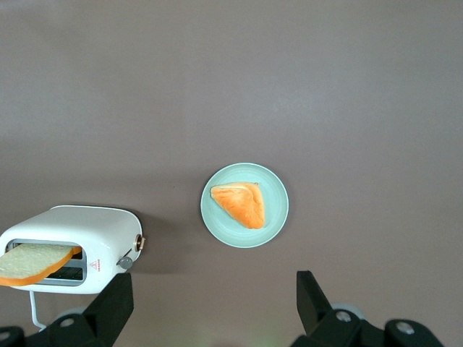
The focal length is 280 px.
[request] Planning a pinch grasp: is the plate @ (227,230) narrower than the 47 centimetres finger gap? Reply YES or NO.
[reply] YES
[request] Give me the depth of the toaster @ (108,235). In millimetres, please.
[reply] 527 millimetres
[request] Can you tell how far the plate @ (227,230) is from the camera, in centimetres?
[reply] 65.5 centimetres
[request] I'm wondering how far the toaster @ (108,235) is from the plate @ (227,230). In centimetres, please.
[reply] 25.7 centimetres
